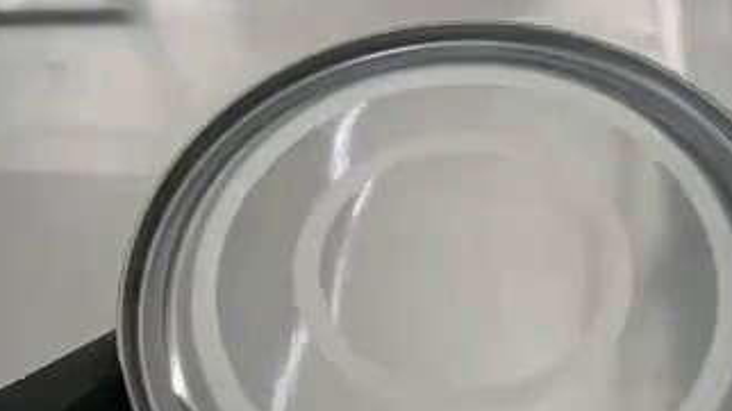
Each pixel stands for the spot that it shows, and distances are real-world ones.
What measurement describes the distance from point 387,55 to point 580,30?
25.5 centimetres

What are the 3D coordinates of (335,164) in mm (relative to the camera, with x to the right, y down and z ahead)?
(-4, -6, 102)

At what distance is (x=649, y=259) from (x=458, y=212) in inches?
0.98

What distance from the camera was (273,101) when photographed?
0.347 feet

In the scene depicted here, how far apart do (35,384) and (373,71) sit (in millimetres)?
60

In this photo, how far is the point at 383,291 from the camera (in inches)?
3.66

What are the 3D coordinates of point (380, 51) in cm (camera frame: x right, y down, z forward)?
(0.2, -2.3, 10.9)

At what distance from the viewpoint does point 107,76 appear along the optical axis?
1.246 feet

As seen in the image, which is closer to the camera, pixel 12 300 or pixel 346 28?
pixel 12 300

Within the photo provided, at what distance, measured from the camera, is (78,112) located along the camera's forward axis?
365 millimetres

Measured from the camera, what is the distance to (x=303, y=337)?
9.0cm

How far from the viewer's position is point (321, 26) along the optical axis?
374mm

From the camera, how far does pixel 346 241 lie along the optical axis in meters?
0.097

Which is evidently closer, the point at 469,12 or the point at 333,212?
the point at 333,212

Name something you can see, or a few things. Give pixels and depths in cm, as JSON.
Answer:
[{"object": "silver-topped can", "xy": [473, 309], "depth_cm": 9.0}]

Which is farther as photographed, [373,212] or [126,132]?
[126,132]

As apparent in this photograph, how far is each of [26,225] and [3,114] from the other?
0.084 meters

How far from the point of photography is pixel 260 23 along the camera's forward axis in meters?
0.385
